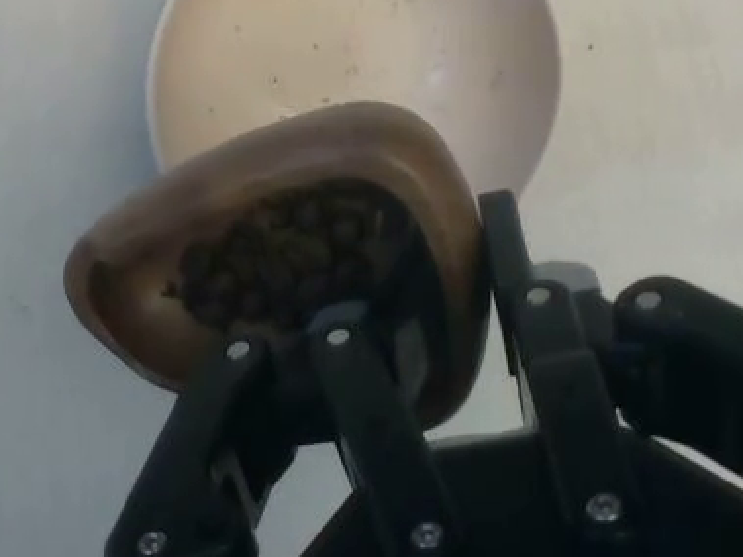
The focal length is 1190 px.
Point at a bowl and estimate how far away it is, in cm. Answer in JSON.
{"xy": [285, 24], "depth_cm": 37.3}
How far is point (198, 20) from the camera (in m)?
0.353
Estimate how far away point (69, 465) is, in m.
0.458
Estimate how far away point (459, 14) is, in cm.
37.0
